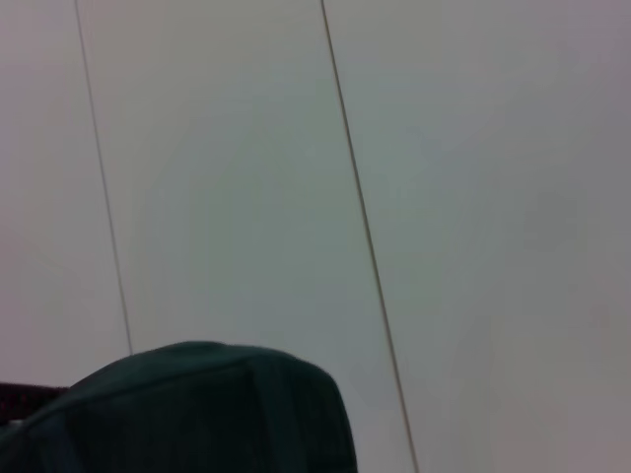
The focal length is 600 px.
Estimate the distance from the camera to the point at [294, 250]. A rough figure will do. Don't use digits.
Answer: Twenty-five inches
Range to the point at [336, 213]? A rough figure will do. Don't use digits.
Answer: Twenty-four inches
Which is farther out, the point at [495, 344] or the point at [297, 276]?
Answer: The point at [297, 276]
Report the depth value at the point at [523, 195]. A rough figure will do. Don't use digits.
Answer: Twenty-one inches
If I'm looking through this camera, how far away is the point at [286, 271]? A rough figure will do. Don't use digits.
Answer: Twenty-six inches
